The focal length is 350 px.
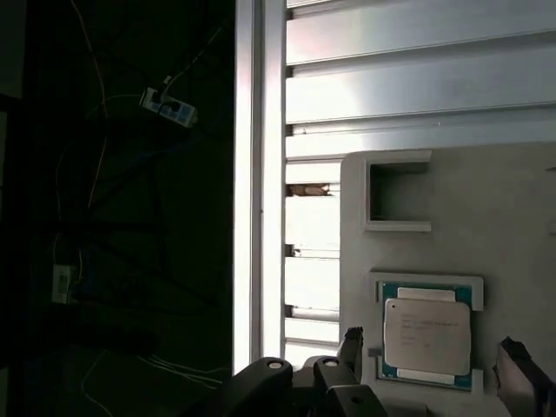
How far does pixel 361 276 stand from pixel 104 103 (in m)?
1.40

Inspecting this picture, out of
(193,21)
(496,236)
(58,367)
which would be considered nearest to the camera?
(496,236)

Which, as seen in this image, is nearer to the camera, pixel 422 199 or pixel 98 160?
pixel 422 199

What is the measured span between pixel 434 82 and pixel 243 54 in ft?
0.38

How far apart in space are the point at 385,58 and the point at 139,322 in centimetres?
127.7

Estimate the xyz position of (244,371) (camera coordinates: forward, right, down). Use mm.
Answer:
(112, -10, 51)

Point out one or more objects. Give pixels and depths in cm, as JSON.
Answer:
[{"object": "cpu", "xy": [427, 341], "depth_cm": 17.7}]

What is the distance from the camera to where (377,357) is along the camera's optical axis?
0.614 ft

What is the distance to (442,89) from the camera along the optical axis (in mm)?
183

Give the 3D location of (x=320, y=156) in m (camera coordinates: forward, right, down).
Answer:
(0.210, 0.027, -0.036)

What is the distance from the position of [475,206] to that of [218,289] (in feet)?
3.31

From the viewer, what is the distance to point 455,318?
6.75 inches

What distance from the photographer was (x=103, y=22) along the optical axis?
1.32 m

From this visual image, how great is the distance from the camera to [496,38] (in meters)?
0.17

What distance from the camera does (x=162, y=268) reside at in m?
1.20

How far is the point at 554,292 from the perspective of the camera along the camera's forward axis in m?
0.16

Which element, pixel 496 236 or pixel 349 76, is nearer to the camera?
pixel 496 236

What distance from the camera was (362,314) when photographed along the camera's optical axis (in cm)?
19.4
